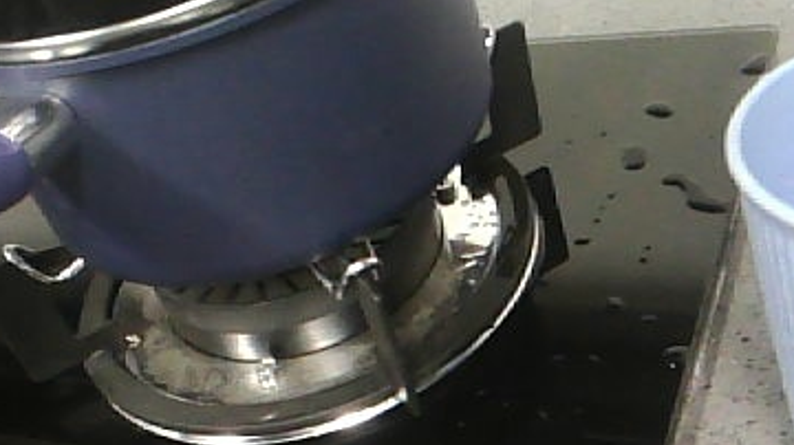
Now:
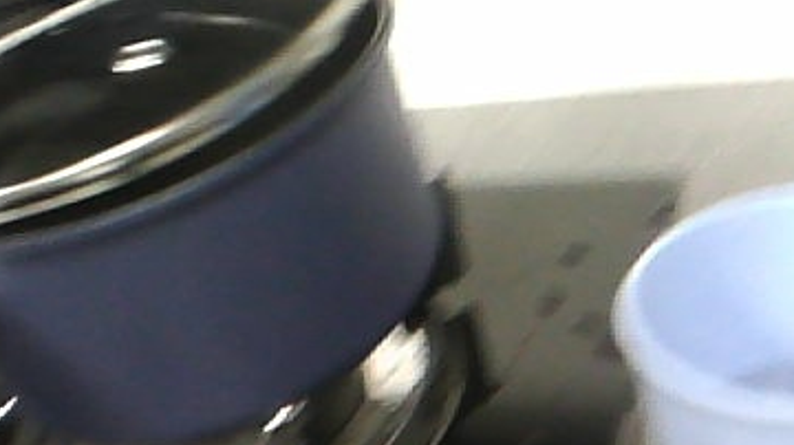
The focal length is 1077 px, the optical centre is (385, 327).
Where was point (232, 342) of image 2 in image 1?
[311, 191]
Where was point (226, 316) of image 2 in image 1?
[304, 162]
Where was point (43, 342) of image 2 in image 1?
[117, 191]
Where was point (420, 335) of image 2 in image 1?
[496, 196]
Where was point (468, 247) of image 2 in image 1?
[545, 107]
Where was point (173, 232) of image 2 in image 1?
[250, 70]
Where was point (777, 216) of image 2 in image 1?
out of view
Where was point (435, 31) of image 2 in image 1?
out of view
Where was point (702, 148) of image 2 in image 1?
out of view
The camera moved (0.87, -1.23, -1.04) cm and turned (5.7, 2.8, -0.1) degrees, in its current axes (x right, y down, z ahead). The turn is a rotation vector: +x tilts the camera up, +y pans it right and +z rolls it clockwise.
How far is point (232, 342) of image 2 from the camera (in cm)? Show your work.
Same point in image 1: (311, 191)
Lens distortion: small
Without the rotation = (311, 191) rotated by (-5.7, -2.8, 0.1) degrees = (259, 298)
Parallax in y = 298 - 342 = -44 px
Pixels from centre = 298 - 327 = -29 px
Depth = (focal length * move down - pixels from centre * move ahead) / parallax = (1077 * (-1.23) - (-29) * (-1.04)) / (-44) = (-1324.71 - 30.16) / (-44) = -1354.87 / (-44) = 30.8 cm
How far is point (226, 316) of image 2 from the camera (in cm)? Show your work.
Same point in image 1: (304, 162)
Lens distortion: small
Without the rotation = (304, 162) rotated by (-5.7, -2.8, 0.1) degrees = (252, 270)
Parallax in y = 270 - 316 = -46 px
Pixels from centre = 270 - 327 = -57 px
Depth = (focal length * move down - pixels from centre * move ahead) / parallax = (1077 * (-1.23) - (-57) * (-1.04)) / (-46) = (-1324.71 - 59.28) / (-46) = -1383.99 / (-46) = 30.1 cm
